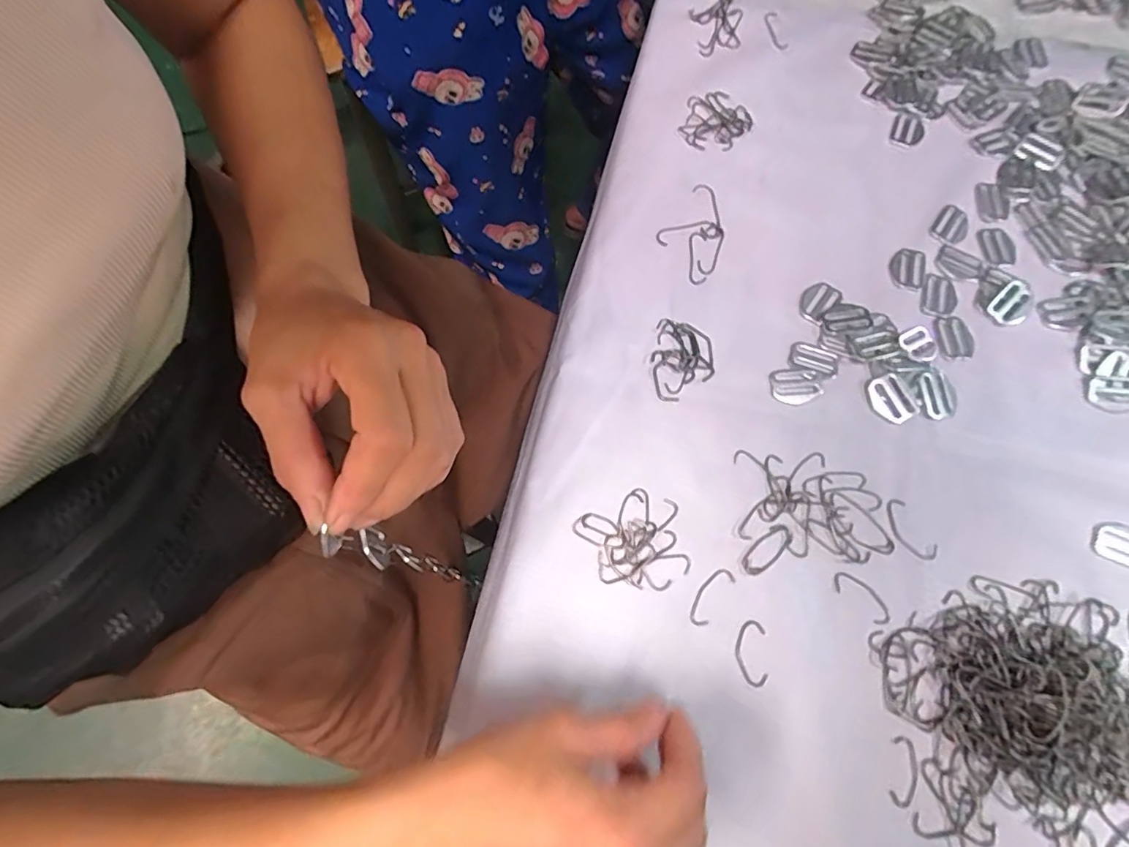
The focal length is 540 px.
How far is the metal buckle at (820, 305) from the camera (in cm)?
37.5
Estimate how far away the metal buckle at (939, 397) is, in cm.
35.2
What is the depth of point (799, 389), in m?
0.352
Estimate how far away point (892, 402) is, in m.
0.347
